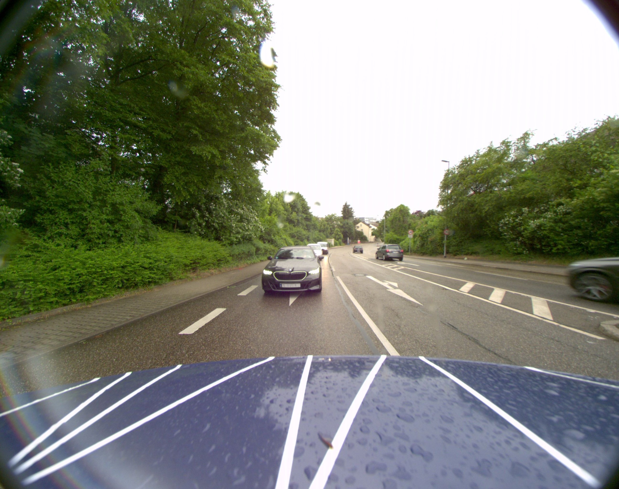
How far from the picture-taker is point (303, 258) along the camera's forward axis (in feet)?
29.1

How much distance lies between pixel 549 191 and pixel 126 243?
800 inches

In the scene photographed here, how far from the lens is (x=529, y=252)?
50.5 feet

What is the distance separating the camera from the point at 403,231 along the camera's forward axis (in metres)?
46.9

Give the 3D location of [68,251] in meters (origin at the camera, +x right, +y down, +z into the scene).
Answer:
(-6.29, 0.12, 5.63)

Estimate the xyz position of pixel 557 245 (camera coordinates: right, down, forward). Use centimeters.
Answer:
(1430, -11, 1258)

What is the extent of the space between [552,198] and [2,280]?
21.6 meters

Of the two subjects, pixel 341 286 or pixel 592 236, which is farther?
pixel 592 236

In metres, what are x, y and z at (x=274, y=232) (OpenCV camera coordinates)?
(-4.17, -1.65, 24.93)

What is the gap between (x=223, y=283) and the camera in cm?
892

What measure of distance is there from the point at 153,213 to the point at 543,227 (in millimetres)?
20040

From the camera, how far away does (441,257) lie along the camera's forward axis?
24.4m

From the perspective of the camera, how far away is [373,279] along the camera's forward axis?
32.8 ft

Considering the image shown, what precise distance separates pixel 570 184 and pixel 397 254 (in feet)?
35.1

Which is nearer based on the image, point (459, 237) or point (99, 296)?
point (99, 296)

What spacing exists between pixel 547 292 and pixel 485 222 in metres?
14.4

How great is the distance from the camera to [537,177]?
1520 centimetres

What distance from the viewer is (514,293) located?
7255mm

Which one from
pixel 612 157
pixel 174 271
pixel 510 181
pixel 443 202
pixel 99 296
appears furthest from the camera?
pixel 443 202

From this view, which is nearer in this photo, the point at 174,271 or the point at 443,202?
the point at 174,271

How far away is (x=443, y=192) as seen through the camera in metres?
22.2

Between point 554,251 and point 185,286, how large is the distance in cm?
1978

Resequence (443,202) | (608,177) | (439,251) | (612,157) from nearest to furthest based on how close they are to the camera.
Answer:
(608,177)
(612,157)
(443,202)
(439,251)
